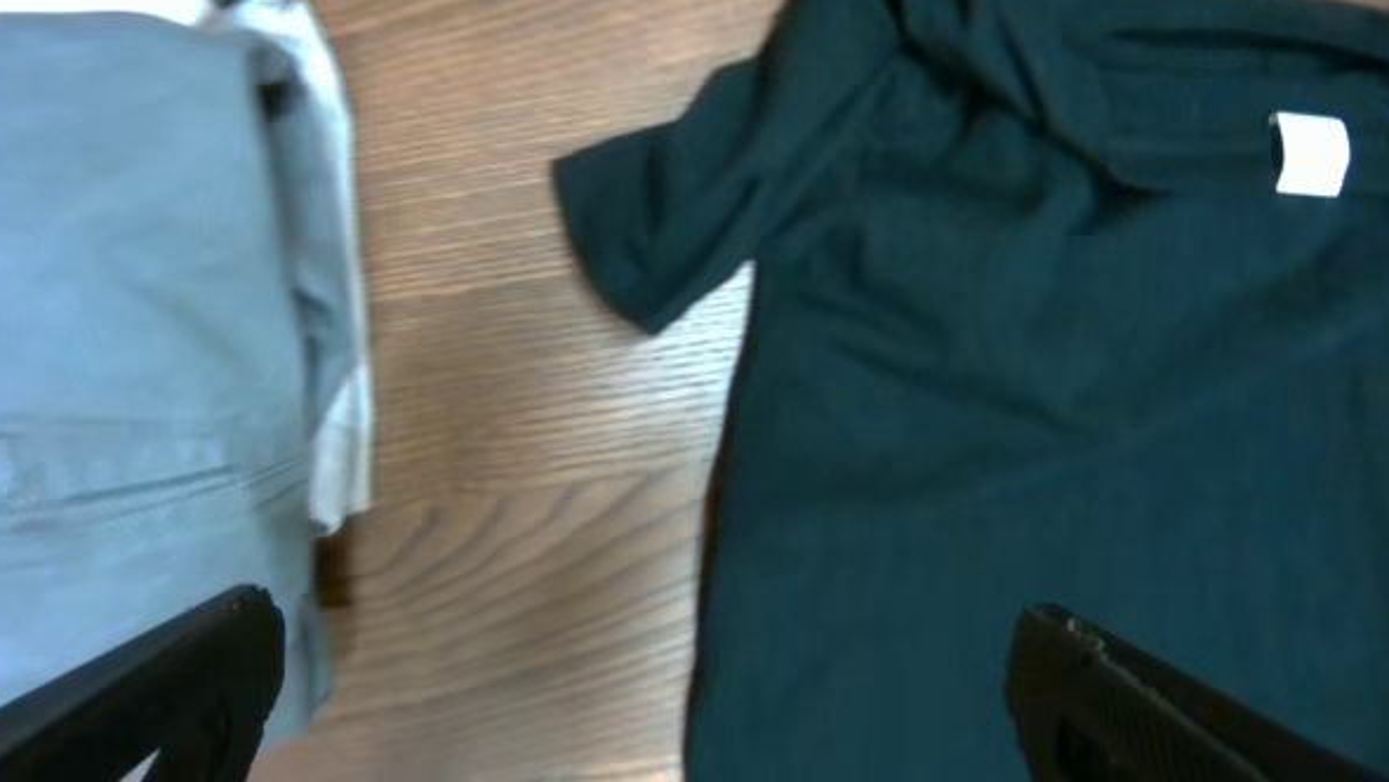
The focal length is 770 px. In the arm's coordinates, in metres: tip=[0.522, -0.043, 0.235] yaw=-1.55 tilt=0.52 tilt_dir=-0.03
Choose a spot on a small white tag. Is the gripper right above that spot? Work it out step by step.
Small white tag: pixel (1314, 135)
Going straight down, the gripper lands at: (631, 472)
Gap right in the image ≈ 0.295 m
Gap up in the image ≈ 0.149 m
Image right, in the arm's axes = (cos(yaw), sin(yaw)) = (cos(-1.55), sin(-1.55)) = (0.021, -1.000)
Image up, in the arm's axes = (-sin(yaw), cos(yaw)) = (1.000, 0.021)
Move = gap right × image right + gap up × image up = 0.295 × (0.021, -1.000) + 0.149 × (1.000, 0.021) = (0.155, -0.292) m
New position = tip + move = (0.522, -0.043) + (0.155, -0.292) = (0.677, -0.335) m
Distance to move = √(0.155² + (-0.292)²) = 0.331 m
Lined up (within 0.02 m)? 0.331 ≥ 0.02, so no
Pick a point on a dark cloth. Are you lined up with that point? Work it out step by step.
Dark cloth: pixel (1067, 394)
Going straight down, the gripper lands at: (631, 472)
Gap right in the image ≈ 0.190 m
Gap up in the image ≈ 0.035 m
Image right, in the arm's axes = (cos(yaw), sin(yaw)) = (cos(-1.55), sin(-1.55)) = (0.021, -1.000)
Image up, in the arm's axes = (-sin(yaw), cos(yaw)) = (1.000, 0.021)
Move = gap right × image right + gap up × image up = 0.190 × (0.021, -1.000) + 0.035 × (1.000, 0.021) = (0.039, -0.189) m
New position = tip + move = (0.522, -0.043) + (0.039, -0.189) = (0.561, -0.232) m
Distance to move = √(0.039² + (-0.189)²) = 0.193 m
Lined up (within 0.02 m)? 0.193 ≥ 0.02, so no
